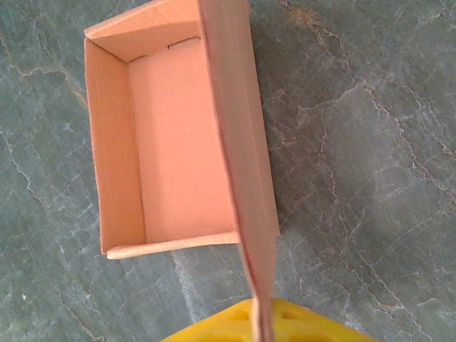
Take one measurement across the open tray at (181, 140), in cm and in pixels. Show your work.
Actual span ~ 11.2 cm
Edge pixels: (99, 207), (274, 191)
Span in the image = sqrt((274 - 99)**2 + (207 - 191)**2) = 176 px
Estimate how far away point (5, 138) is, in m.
0.274
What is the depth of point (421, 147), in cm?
19.3
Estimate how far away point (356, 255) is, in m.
0.202
